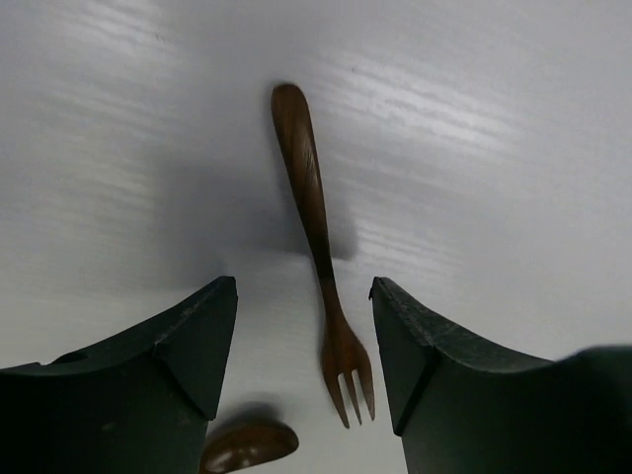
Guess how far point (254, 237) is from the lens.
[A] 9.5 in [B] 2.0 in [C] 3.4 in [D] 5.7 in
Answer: [D]
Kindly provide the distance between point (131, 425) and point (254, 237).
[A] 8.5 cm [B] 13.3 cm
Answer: [A]
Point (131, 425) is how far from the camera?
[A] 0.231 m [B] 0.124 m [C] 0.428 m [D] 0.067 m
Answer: [D]
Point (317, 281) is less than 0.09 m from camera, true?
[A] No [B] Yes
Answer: [A]
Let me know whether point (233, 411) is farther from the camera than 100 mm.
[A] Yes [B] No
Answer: [A]
